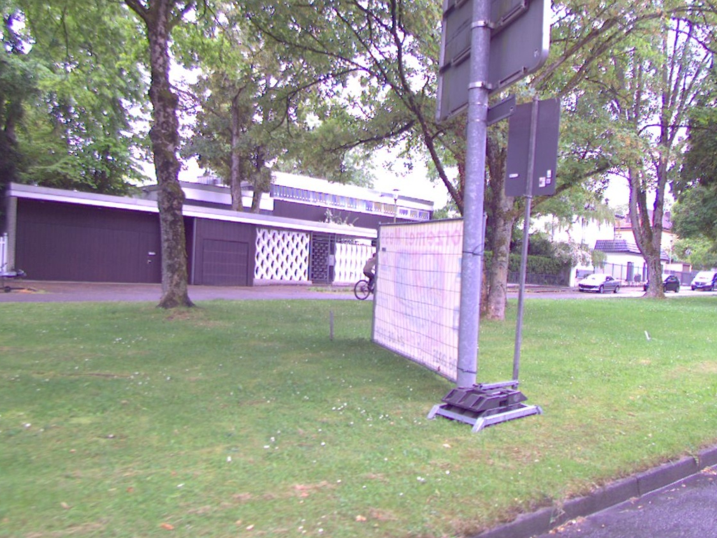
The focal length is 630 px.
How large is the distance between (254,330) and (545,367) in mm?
4658

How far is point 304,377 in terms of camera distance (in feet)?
22.4

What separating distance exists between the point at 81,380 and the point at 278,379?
1.98m

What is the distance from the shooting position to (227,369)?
7099mm

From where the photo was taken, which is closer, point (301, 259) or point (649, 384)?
point (649, 384)

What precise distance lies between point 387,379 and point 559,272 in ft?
152

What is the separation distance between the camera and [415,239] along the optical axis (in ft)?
26.9

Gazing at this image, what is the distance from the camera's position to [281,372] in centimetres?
720

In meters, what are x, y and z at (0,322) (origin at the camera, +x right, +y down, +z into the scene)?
(-5.47, 0.80, 9.57)

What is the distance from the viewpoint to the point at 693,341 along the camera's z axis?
12346 mm

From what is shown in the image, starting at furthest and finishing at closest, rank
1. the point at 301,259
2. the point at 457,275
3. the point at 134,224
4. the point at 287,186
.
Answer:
the point at 287,186 > the point at 301,259 > the point at 134,224 > the point at 457,275

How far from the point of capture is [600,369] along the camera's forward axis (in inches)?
329

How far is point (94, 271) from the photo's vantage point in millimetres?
26534

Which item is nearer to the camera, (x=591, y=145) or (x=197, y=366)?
(x=197, y=366)

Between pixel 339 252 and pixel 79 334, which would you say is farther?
pixel 339 252

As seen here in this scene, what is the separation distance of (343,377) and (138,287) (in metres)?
17.0

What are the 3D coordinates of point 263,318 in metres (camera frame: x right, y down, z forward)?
(-1.80, 0.90, 11.90)

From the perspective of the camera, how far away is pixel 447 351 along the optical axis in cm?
735

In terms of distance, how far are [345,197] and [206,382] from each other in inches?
1419

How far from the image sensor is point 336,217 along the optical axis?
41.0m

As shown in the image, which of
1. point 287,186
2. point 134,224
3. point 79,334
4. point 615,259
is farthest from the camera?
point 615,259

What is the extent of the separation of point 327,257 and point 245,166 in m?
8.08

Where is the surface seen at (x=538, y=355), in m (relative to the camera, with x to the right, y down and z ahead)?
(2.64, 1.22, 9.28)
